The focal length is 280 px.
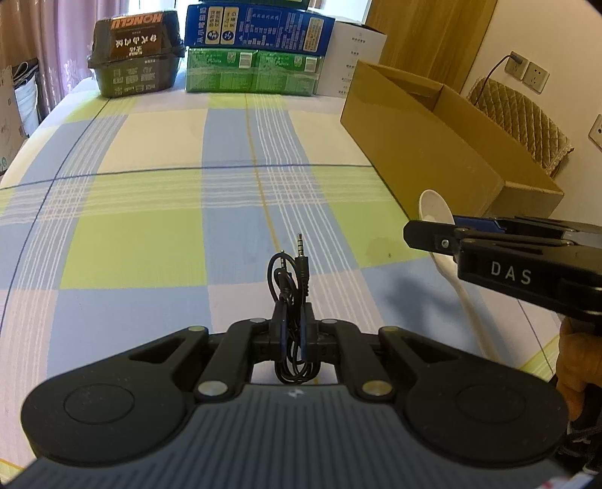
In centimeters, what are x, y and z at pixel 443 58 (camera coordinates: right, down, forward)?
(50.5, -62.3, 71.5)

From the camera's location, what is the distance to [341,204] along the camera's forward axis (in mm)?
332

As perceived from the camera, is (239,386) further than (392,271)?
No

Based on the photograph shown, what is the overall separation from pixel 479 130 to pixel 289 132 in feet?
1.122

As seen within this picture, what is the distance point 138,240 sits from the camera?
242mm

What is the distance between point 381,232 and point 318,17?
42.7 centimetres

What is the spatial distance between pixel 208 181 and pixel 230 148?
78 mm

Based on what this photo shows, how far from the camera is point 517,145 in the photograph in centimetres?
32.6

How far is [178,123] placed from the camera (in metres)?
0.389

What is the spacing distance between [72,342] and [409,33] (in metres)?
0.992

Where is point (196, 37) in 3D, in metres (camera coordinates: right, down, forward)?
(-0.182, -0.370, 0.388)

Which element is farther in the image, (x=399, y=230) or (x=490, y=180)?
(x=399, y=230)

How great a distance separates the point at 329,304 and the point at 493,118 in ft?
2.909

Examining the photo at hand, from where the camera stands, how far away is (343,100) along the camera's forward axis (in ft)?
1.871

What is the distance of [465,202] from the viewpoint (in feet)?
0.807

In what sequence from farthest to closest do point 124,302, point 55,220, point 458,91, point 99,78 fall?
1. point 458,91
2. point 99,78
3. point 55,220
4. point 124,302

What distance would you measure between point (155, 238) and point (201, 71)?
0.367 meters

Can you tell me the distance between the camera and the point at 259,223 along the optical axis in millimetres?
287

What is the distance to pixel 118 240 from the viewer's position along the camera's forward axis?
0.777 ft

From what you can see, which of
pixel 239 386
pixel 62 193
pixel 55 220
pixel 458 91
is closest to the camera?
pixel 239 386

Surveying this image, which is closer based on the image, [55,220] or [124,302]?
[124,302]

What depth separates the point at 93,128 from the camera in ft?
1.146

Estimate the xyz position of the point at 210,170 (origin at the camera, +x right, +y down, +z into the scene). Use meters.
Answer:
(-0.105, -0.086, 0.328)
